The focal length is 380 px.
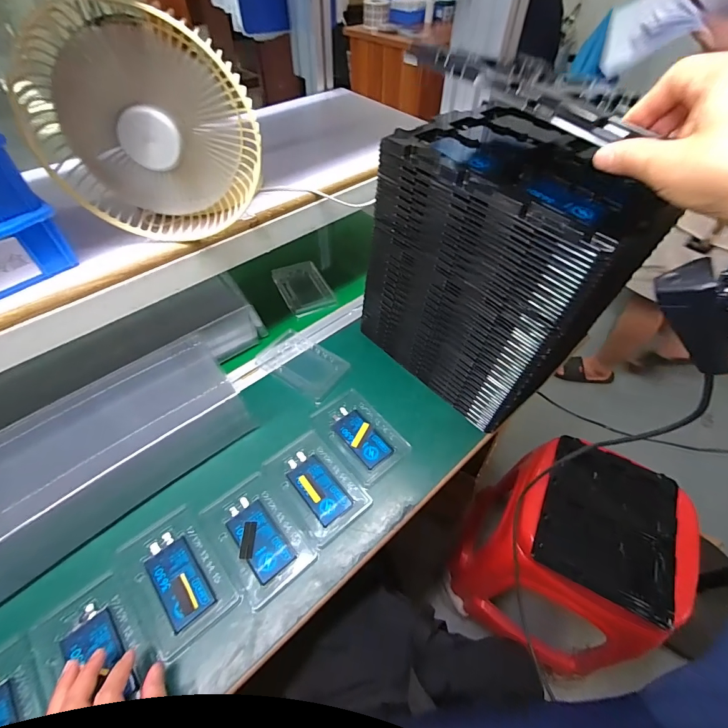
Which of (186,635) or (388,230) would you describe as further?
(388,230)

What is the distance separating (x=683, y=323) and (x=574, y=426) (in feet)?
3.052

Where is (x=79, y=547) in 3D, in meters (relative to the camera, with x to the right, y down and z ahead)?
(-0.313, 0.203, 0.415)

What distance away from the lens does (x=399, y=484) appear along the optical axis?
48.1cm

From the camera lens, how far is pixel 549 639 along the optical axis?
0.973m

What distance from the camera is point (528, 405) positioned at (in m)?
1.113

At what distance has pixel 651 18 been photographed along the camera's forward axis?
2.426 feet

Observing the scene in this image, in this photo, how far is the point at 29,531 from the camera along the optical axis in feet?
1.183

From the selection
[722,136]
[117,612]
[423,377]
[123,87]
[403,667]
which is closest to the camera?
[722,136]

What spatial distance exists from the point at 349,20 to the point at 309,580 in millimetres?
2708

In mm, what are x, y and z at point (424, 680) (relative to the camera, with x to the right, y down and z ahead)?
(68, 355, 422)

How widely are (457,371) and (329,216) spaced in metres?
0.284

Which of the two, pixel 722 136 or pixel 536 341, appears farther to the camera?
pixel 536 341

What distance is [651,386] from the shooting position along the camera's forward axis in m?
1.373

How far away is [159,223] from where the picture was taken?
0.430 m

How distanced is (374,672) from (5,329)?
1.718 feet

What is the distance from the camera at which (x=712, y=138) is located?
0.205m

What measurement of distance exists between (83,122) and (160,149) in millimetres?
75

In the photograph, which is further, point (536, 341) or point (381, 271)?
point (381, 271)

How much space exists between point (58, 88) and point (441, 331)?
454mm

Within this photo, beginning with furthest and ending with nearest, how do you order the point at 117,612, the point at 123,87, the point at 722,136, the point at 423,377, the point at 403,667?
the point at 423,377 → the point at 403,667 → the point at 117,612 → the point at 123,87 → the point at 722,136

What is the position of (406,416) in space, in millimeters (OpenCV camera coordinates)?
(61, 76, 542)

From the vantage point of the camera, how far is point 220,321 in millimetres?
549
